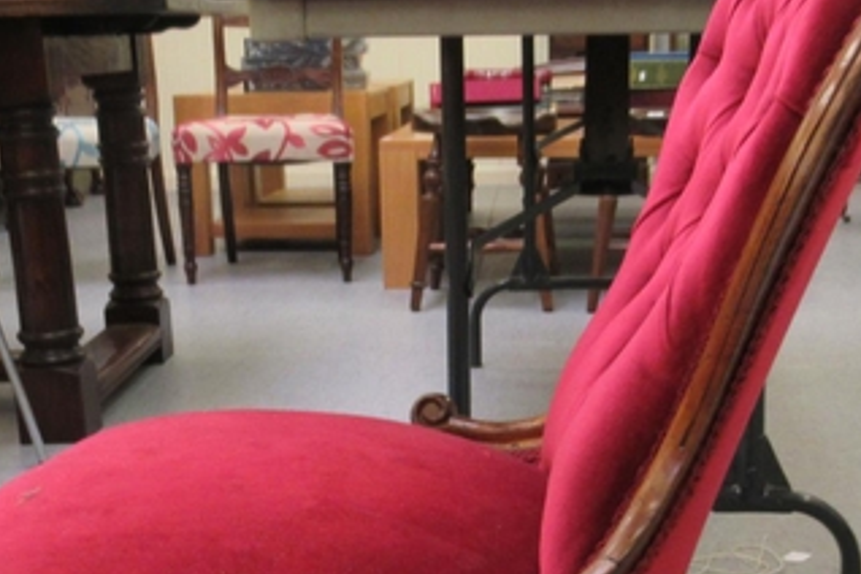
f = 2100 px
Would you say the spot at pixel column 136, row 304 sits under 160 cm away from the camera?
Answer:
no
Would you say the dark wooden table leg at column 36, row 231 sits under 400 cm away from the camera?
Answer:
yes
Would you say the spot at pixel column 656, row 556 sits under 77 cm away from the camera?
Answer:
no
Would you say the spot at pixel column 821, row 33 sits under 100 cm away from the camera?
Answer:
no
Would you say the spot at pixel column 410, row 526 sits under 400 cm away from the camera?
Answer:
yes
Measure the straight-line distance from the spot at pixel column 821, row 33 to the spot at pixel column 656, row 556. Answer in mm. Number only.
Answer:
437
